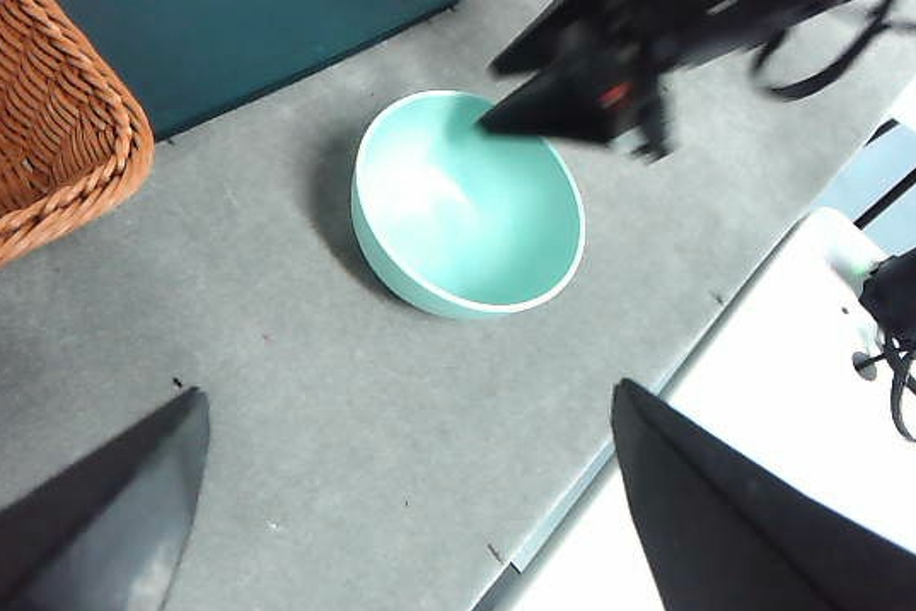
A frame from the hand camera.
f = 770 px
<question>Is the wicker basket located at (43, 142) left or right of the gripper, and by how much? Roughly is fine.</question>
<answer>From here, 16 cm to the left.</answer>
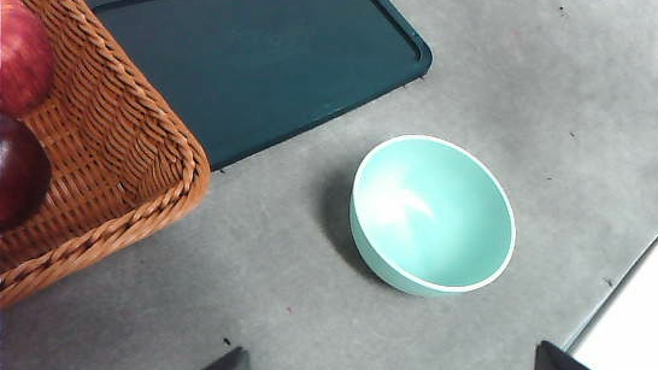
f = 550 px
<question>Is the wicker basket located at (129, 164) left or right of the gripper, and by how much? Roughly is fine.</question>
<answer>From here, 16 cm to the left.</answer>
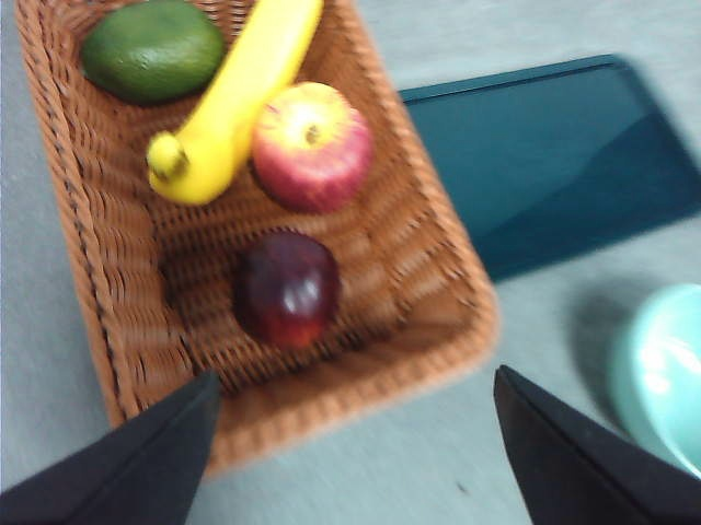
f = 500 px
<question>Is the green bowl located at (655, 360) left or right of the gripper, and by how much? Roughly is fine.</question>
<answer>From here, 21 cm to the right.</answer>
